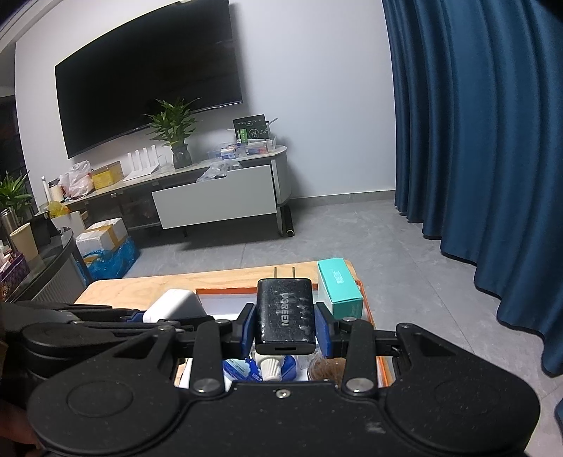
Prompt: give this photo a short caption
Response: robot gripper working in an office

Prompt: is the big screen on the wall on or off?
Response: it looks off

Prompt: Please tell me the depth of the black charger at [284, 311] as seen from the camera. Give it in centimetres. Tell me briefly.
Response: About 13.0 cm.

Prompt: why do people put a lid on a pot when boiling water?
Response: it traps the heat so the water boils faster.

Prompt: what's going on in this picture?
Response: a black gripper holds a dark blocky object over a bin of assorted items, in a room with a desk, a wall-mounted screen and a long curtain.

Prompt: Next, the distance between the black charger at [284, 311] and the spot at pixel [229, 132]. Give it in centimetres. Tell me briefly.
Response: Estimated: 152.8 cm.

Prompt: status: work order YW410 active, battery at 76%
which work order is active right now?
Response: YW410

